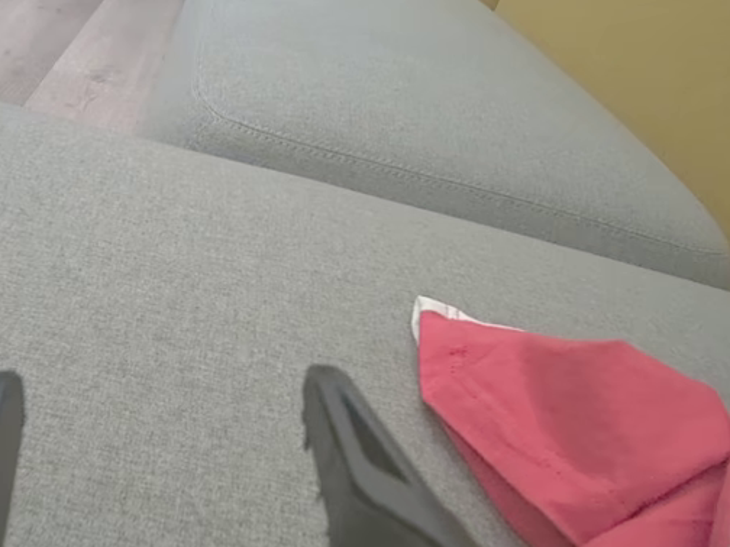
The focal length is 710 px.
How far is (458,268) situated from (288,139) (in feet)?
0.88

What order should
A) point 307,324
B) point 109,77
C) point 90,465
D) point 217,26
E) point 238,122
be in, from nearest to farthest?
point 90,465 → point 307,324 → point 238,122 → point 217,26 → point 109,77

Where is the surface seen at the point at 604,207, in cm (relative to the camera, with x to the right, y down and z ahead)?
(20.3, -5.6, 70.9)

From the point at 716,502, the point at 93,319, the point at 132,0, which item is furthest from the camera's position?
the point at 132,0

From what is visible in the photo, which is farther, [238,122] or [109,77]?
[109,77]

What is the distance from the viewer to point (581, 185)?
714 mm

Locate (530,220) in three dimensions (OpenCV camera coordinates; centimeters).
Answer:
(13.6, -4.4, 67.8)

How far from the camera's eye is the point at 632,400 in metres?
0.25

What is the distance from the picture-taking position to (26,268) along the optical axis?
10.43 inches

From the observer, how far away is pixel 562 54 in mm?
1301

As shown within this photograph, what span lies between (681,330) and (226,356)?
26.7 cm

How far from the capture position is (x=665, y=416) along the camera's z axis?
24.4 centimetres

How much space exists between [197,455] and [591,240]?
544 millimetres

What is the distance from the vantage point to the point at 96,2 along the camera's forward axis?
193.8cm

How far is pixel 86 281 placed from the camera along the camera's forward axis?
0.891 feet

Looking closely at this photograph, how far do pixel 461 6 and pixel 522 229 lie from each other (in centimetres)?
70.3

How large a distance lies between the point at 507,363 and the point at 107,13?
6.299 feet

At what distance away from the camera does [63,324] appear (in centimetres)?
24.5

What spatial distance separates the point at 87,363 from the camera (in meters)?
0.23

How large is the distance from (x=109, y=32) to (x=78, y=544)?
5.959ft

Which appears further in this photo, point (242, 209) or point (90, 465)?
point (242, 209)

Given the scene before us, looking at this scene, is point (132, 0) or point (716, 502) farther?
point (132, 0)

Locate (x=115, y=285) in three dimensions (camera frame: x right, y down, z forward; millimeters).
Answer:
(-99, 4, 275)
